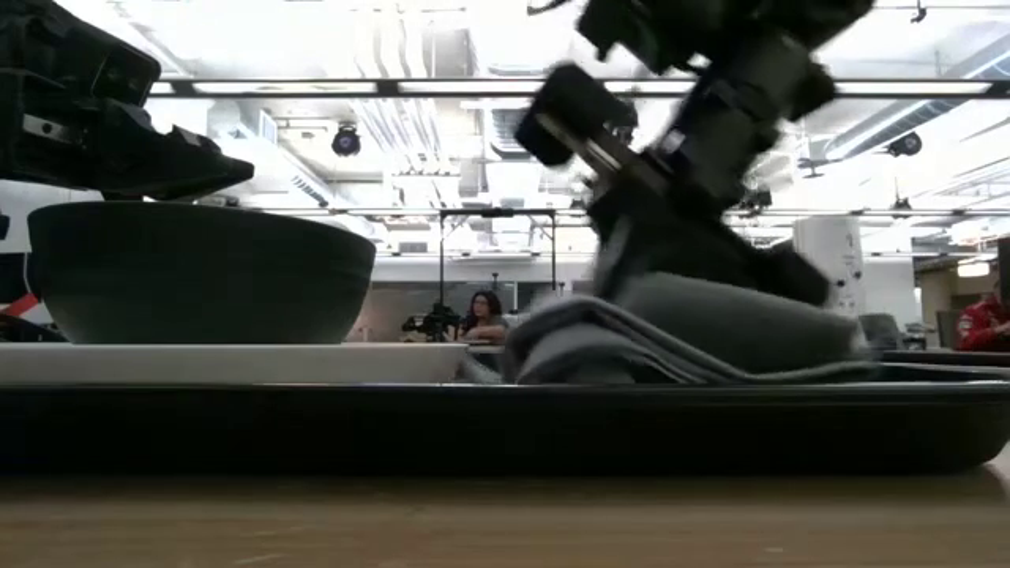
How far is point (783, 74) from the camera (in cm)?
27.8
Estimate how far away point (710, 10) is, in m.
0.274
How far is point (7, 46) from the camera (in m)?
0.360
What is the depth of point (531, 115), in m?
0.265
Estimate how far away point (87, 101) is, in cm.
34.7
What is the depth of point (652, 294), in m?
0.251
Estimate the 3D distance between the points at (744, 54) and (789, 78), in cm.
2.8
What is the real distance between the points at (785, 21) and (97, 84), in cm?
45.1
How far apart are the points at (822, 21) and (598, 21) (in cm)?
12.7
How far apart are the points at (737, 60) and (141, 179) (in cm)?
37.9
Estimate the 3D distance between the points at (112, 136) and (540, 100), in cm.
28.5
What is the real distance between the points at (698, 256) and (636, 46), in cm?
13.3
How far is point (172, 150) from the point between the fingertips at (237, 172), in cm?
4.0
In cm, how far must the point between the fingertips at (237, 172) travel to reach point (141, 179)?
5.8
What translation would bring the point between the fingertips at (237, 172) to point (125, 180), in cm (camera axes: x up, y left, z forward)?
-1.1, 6.0, -2.8
